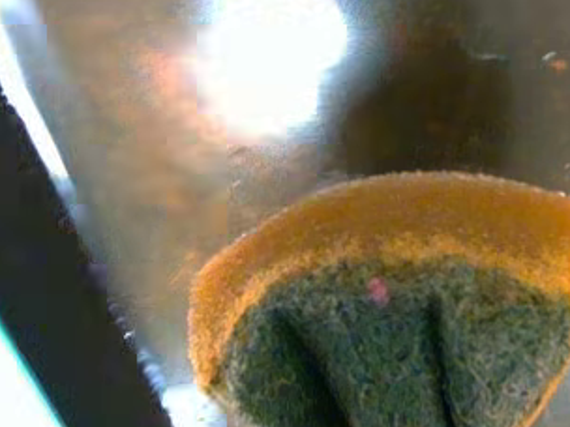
<question>Distance of the spot at pixel (x=23, y=8) from the lens (centimetres)?</question>
<answer>16.2 cm.</answer>
<question>Estimate how far from the lens the orange sponge at pixel (x=398, y=345) is. I need it in centimetres.</question>
<answer>6.7 cm.</answer>
<question>Is it the spot at pixel (x=44, y=156) or the spot at pixel (x=540, y=109) that's farther from the camera?</question>
<answer>The spot at pixel (x=44, y=156).</answer>
<question>Tell me the distance between the orange sponge at pixel (x=398, y=345) and the spot at pixel (x=162, y=338). I need it in centimetres.</question>
<answer>13.6 cm.</answer>
<question>Please compute the straight-line distance between the spot at pixel (x=540, y=109) and the spot at pixel (x=44, y=156). I need it in centimetres.</question>
<answer>13.0 cm.</answer>
<question>Looking at this photo, what's the depth of the spot at pixel (x=169, y=265) (centimetres)?</question>
<answer>18.3 cm.</answer>
<question>Find the depth of the spot at pixel (x=490, y=32). I need it in centimetres.</question>
<answer>14.3 cm.</answer>
